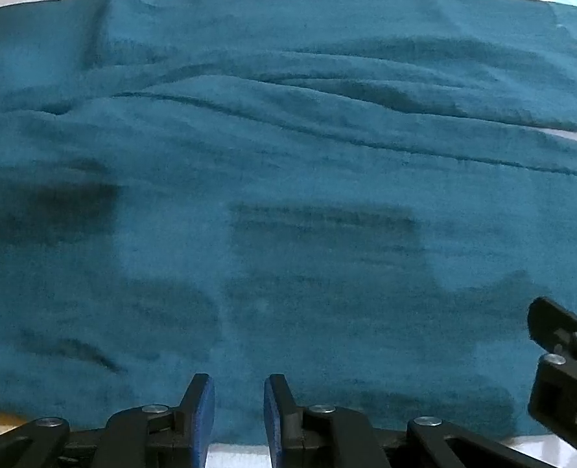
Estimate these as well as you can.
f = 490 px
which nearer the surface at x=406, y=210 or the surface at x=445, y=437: The surface at x=445, y=437.
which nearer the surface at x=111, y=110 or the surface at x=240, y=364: The surface at x=240, y=364.
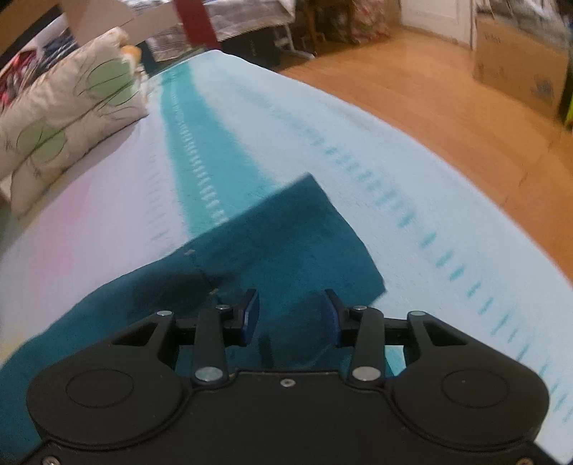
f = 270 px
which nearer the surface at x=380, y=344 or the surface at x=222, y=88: The surface at x=380, y=344.
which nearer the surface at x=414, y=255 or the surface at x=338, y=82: The surface at x=414, y=255.
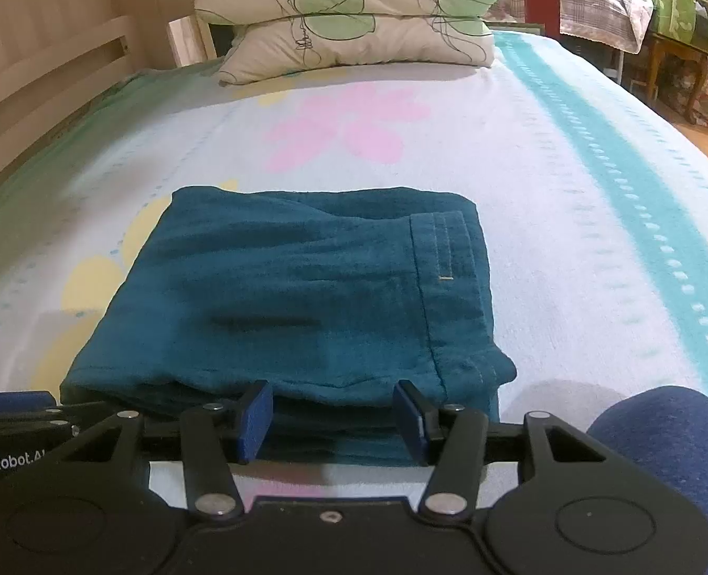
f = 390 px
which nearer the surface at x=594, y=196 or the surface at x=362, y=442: The surface at x=362, y=442.
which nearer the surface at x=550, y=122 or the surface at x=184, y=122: The surface at x=550, y=122.
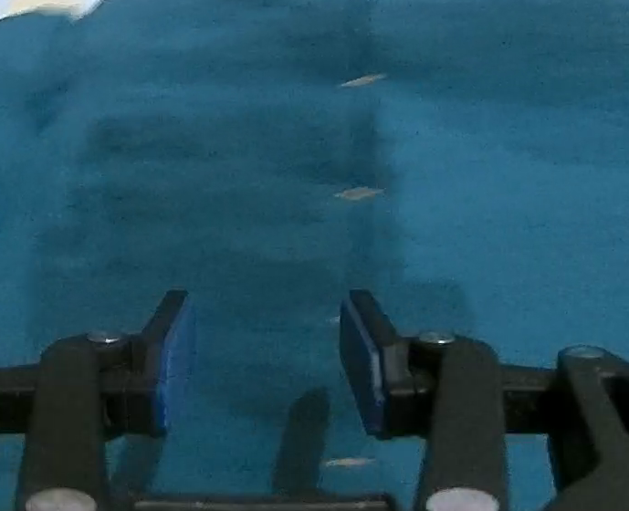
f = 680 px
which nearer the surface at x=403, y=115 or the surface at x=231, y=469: The surface at x=231, y=469.
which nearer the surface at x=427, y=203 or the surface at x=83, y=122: The surface at x=427, y=203.
